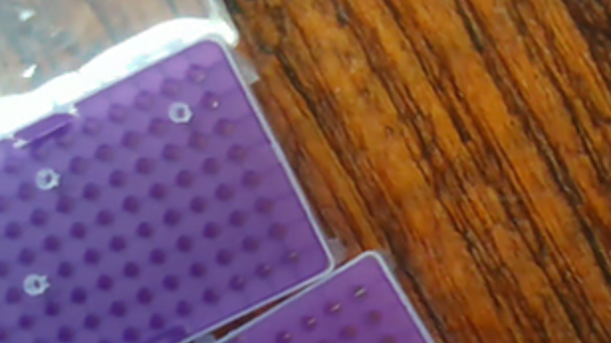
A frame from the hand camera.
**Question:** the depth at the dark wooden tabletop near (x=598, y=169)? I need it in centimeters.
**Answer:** 30.5 centimeters.

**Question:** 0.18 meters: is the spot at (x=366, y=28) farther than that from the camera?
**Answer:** Yep.

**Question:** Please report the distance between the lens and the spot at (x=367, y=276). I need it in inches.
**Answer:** 10.7 inches.

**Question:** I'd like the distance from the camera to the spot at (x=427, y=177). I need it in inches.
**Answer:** 12.4 inches.

